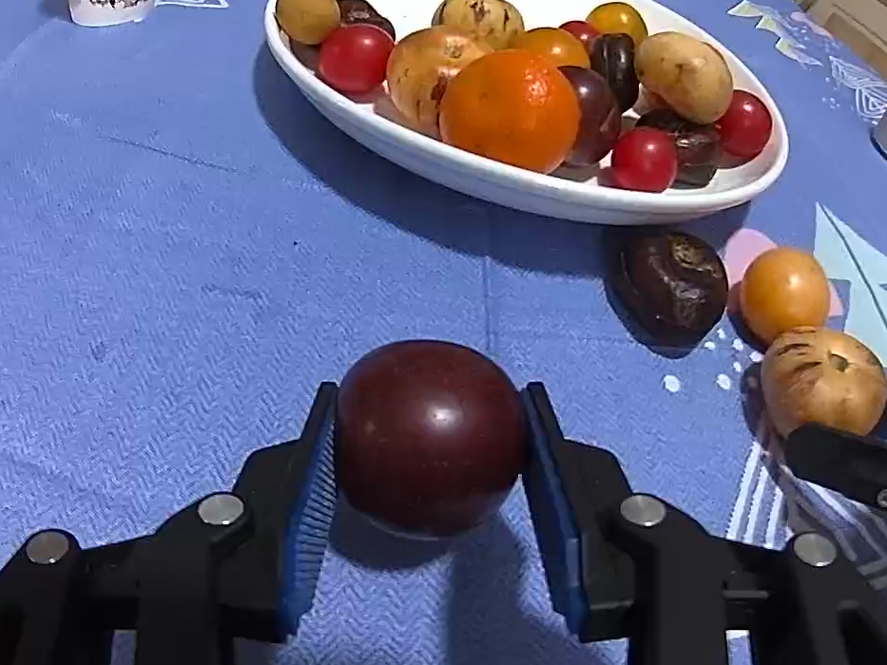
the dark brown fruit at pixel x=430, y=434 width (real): 3.6 cm
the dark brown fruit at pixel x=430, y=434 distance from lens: 9.9 cm
